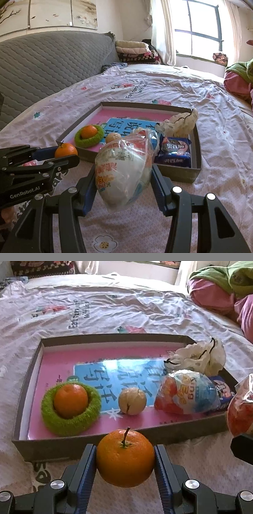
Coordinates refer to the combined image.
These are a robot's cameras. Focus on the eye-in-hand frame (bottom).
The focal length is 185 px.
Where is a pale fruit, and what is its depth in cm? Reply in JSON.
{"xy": [132, 400], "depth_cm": 20.6}
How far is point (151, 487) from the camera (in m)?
0.16
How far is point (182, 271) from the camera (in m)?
2.31
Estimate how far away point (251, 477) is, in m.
0.17
